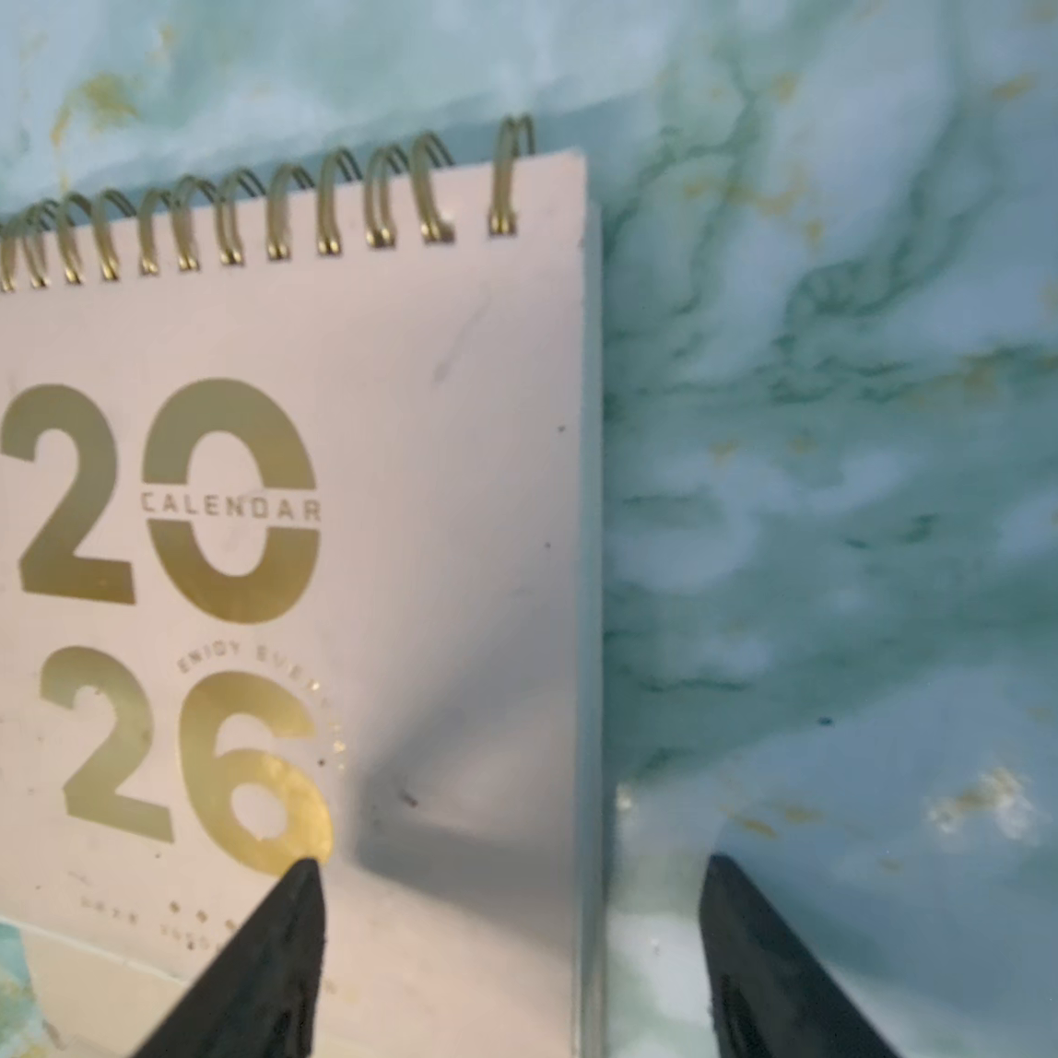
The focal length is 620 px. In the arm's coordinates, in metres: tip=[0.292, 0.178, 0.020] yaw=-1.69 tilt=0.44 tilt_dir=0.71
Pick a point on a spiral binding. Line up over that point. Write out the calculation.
Spiral binding: pixel (59, 209)
Spot straight below the gripper: (499, 893)
Error right in the picture: about -0.079 m
Error up in the picture: about 0.099 m
Picture right, in the arm's axes = (cos(yaw), sin(yaw)) = (cos(-1.69), sin(-1.69)) = (-0.119, -0.993)
Picture up, in the arm's axes = (-sin(yaw), cos(yaw)) = (0.993, -0.119)
Move = error right * picture right + error up * picture up = -0.079 * (-0.119, -0.993) + 0.099 * (0.993, -0.119) = (0.108, 0.067) m
New position = tip + move = (0.292, 0.178) + (0.108, 0.067) = (0.400, 0.245) m
Distance to move = sqrt(0.108^2 + 0.067^2) = 0.127 m
Lined up already (within 0.02 m)? 0.127 >= 0.02, so no
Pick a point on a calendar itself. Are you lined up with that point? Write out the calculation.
Calendar itself: pixel (231, 408)
Spot straight below the gripper: (499, 893)
Error right in the picture: about -0.041 m
Error up in the picture: about 0.069 m
Picture right, in the arm's axes = (cos(yaw), sin(yaw)) = (cos(-1.69), sin(-1.69)) = (-0.119, -0.993)
Picture up, in the arm's axes = (-sin(yaw), cos(yaw)) = (0.993, -0.119)
Move = error right * picture right + error up * picture up = -0.041 * (-0.119, -0.993) + 0.069 * (0.993, -0.119) = (0.073, 0.033) m
New position = tip + move = (0.292, 0.178) + (0.073, 0.033) = (0.365, 0.211) m
Distance to move = sqrt(0.073^2 + 0.033^2) = 0.080 m
Lined up (within 0.02 m)? 0.080 >= 0.02, so no
